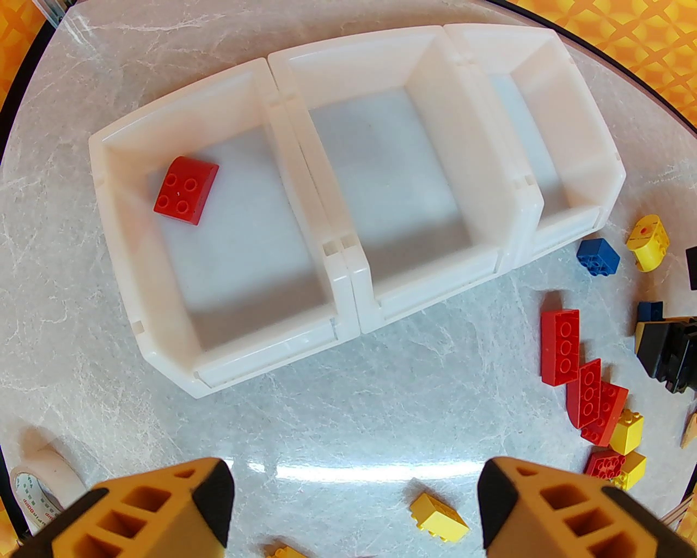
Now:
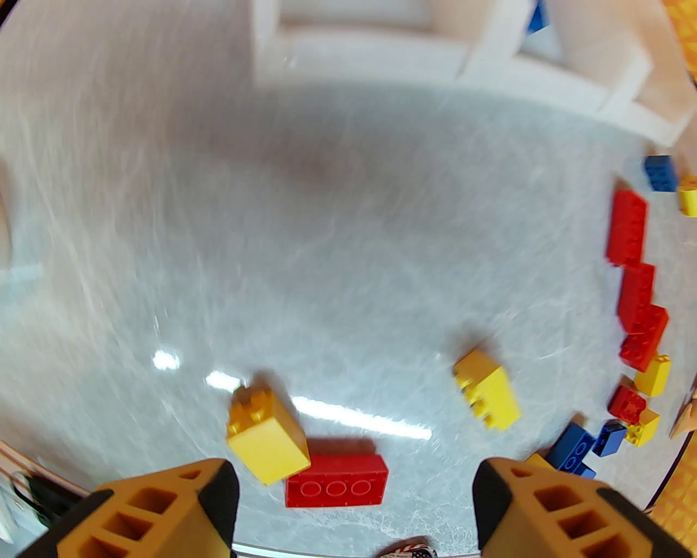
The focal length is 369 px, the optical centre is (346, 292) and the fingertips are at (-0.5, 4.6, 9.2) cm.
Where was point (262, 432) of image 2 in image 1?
out of view
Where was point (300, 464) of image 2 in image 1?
out of view
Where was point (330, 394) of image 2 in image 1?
[326, 540]
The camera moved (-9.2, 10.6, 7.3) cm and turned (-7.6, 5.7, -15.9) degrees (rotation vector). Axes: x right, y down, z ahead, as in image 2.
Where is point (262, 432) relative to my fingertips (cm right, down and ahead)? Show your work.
In image 1: out of view, so can't triangulate
Estimated depth ≈ 17.6 cm
Right of the camera ≈ -4.4 cm
Down from the camera ≈ 7.3 cm
Offset = (right, down, depth) − fingertips = (-4.4, 7.3, 17.6) − (-0.5, 4.6, 9.2) = (-3.9, 2.7, 8.4) cm
Between the fingers? no
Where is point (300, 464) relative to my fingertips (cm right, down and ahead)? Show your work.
In image 1: out of view, so can't triangulate
Estimated depth ≈ 18.3 cm
Right of the camera ≈ -2.5 cm
Down from the camera ≈ 9.4 cm
Offset = (right, down, depth) − fingertips = (-2.5, 9.4, 18.3) − (-0.5, 4.6, 9.2) = (-2.0, 4.8, 9.1) cm
Between the fingers? no
